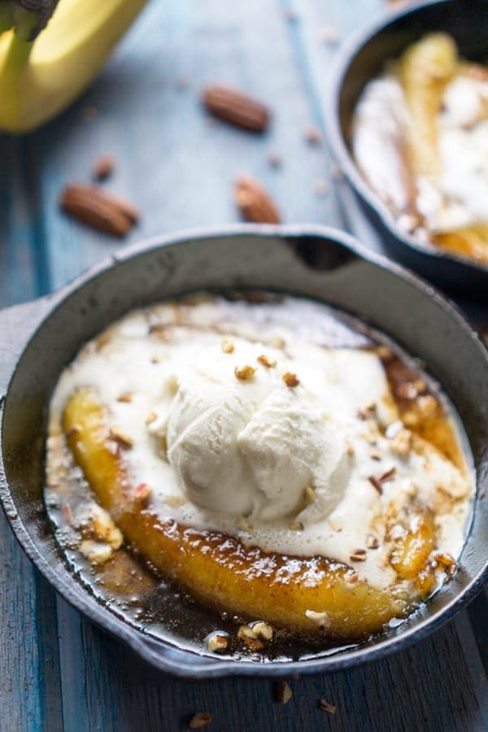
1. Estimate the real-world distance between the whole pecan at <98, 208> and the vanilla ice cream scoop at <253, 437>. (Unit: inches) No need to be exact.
Roughly 7 in.
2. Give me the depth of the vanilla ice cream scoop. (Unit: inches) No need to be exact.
The depth is 14 in.
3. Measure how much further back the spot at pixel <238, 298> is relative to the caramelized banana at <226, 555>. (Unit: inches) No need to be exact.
3 in, approximately.
